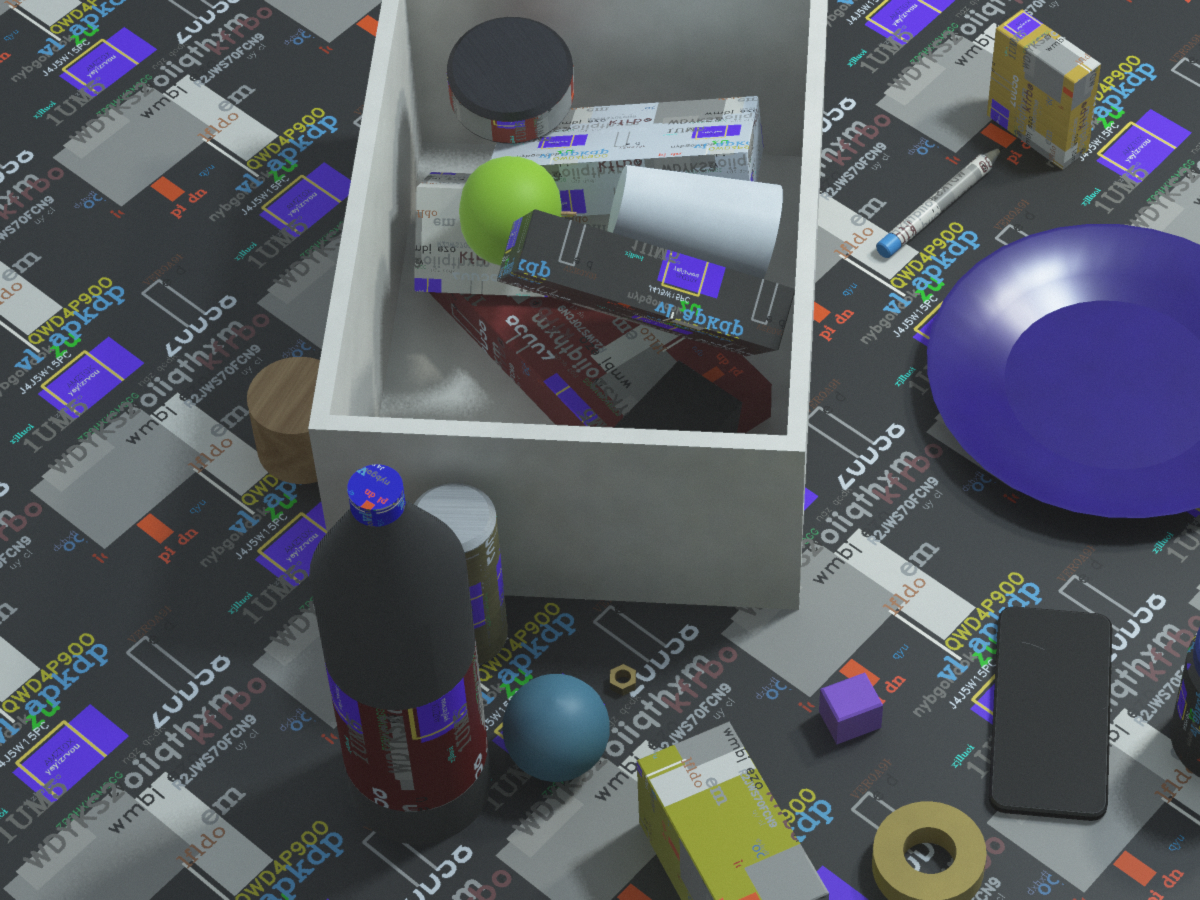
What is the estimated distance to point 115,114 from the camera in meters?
2.22

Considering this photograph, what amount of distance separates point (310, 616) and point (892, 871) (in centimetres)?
41.5

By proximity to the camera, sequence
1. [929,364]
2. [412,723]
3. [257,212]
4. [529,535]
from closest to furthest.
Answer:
[412,723] < [529,535] < [929,364] < [257,212]

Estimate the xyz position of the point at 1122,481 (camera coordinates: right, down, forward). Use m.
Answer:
(0.343, 0.021, 1.986)

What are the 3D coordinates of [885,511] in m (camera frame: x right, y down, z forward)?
(0.188, 0.040, 1.988)

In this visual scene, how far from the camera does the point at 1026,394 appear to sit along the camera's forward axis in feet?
6.68

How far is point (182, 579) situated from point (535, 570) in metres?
0.23

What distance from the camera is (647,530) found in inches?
74.25

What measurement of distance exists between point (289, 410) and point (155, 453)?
0.11 m

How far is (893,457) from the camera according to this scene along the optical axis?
2014 millimetres

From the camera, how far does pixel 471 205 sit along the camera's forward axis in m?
1.96

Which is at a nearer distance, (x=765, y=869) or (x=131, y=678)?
(x=765, y=869)

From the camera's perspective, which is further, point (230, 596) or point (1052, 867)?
point (230, 596)

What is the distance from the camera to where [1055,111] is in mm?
2126

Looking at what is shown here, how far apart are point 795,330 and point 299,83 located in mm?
543

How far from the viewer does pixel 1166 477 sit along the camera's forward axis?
1.99 m

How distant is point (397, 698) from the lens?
171.5 cm
